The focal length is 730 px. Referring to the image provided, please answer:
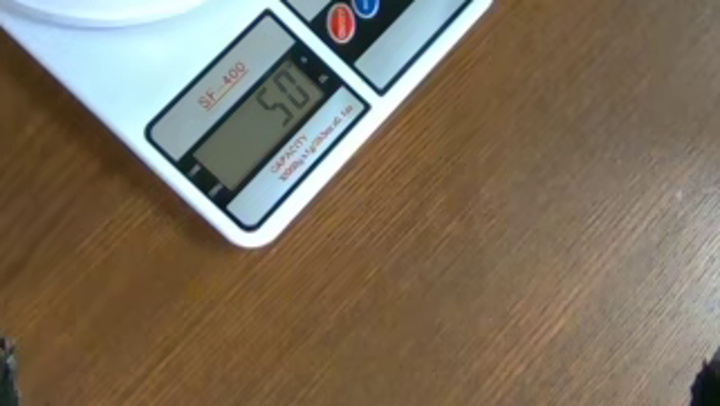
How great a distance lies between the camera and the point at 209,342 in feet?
0.923

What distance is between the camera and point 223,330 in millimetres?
282

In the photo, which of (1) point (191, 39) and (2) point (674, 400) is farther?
(2) point (674, 400)

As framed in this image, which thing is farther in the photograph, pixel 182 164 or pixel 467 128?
pixel 467 128

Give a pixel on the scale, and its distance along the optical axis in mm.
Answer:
[420, 5], 289 mm

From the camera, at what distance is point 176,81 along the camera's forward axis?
0.887 feet

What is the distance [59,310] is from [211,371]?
6.1 cm

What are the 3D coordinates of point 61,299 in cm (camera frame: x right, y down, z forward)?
(-11.2, 3.6, 27.8)

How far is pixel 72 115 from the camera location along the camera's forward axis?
28.8cm

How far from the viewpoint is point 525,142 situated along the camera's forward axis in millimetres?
304

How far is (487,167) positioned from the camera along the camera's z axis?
0.987ft

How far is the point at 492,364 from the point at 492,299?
25 millimetres

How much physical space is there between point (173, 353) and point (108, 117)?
0.299 ft

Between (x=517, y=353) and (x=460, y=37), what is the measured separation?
0.132 metres

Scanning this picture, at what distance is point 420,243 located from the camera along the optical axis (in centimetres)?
29.4

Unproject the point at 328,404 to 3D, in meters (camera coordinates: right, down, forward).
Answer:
(-0.012, 0.075, 0.282)

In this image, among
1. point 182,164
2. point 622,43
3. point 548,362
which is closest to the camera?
point 182,164

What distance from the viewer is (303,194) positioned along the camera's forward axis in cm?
27.7
